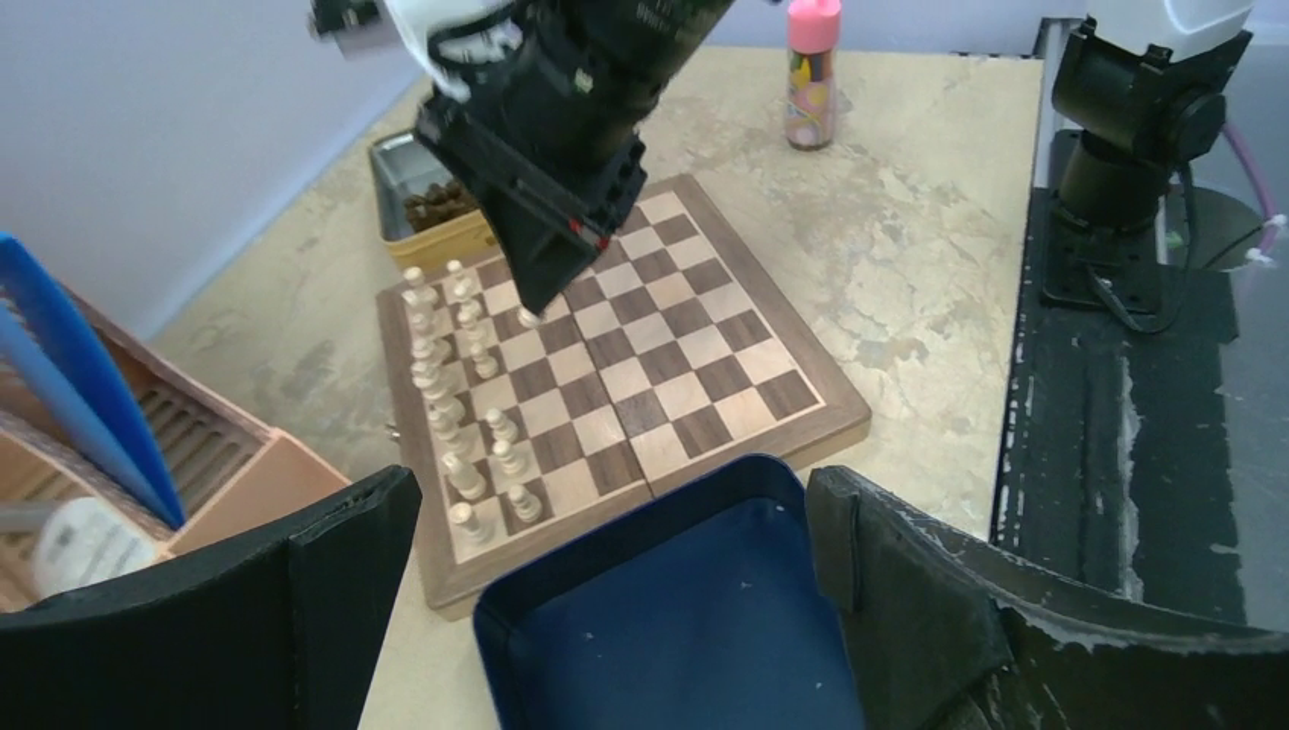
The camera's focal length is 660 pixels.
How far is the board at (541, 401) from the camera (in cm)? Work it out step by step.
True size ~ 28.3 cm
Edge pixels: (404, 461), (783, 297)
Size in the image = sqrt((783 - 404)**2 + (461 - 297)**2) = 413 px
Distance from the camera = focal length * true size / size in the image = 660 * 28.3 / 413 = 45.2 cm
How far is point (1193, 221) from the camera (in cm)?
46.5
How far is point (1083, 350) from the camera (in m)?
0.423
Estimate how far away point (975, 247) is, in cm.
49.9
